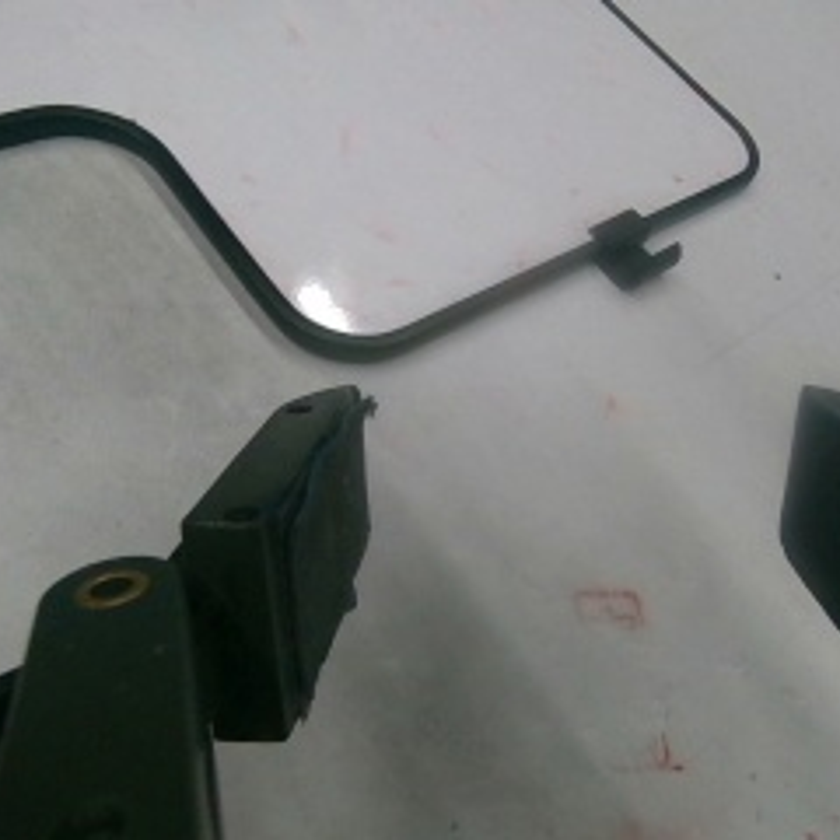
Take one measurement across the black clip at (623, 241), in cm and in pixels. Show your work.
Actual size ≈ 1.8 cm
Edges: (606, 221), (655, 276)
Size in the image = sqrt((655 - 606)^2 + (276 - 221)^2) = 74 px
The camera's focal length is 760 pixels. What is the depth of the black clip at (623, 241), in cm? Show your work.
Distance = focal length * actual size / size in the image = 760 * 1.8 / 74 = 18.5 cm
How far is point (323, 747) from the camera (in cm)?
11.7
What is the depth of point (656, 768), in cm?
13.2
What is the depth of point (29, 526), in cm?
12.0
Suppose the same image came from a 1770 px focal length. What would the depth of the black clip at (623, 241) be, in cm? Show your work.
Distance = focal length * actual size / size in the image = 1770 * 1.8 / 74 = 43.1 cm
